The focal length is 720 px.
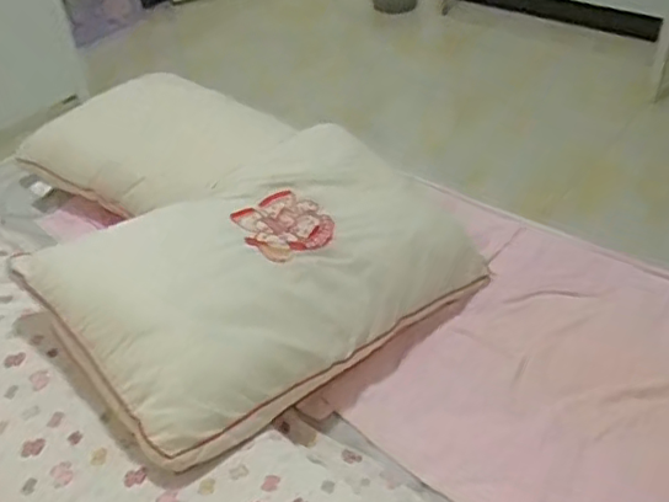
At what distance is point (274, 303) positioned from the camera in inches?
39.13

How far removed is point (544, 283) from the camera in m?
1.26

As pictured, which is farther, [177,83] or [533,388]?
[177,83]

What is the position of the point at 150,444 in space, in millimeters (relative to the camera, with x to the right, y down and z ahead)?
(-215, 226, 835)

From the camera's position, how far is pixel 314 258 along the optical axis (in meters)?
1.06

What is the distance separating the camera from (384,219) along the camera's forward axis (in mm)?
1143

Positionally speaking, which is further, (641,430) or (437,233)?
(437,233)

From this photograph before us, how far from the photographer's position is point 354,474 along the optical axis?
3.167ft

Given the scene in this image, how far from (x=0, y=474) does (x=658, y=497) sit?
83.8 cm

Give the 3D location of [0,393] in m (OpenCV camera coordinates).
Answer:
(-0.451, 0.192, 0.960)

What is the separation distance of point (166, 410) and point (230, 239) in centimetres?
27.8

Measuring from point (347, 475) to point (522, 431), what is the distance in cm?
26.6

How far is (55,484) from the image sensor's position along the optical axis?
0.86 m

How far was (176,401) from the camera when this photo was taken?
2.812 ft

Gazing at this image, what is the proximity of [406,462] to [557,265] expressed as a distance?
49.1 cm

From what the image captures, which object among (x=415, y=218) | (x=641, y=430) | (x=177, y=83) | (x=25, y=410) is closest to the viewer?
(x=25, y=410)

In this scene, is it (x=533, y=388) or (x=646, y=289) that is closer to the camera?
(x=533, y=388)

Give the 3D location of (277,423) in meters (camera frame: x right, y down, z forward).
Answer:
(-0.082, 0.248, 1.032)

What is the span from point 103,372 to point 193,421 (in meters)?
0.13

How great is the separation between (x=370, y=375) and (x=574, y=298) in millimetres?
387

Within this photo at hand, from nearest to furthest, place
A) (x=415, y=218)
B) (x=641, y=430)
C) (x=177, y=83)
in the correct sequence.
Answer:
1. (x=641, y=430)
2. (x=415, y=218)
3. (x=177, y=83)

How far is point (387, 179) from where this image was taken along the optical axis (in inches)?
46.75

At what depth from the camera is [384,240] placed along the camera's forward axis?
3.691 feet
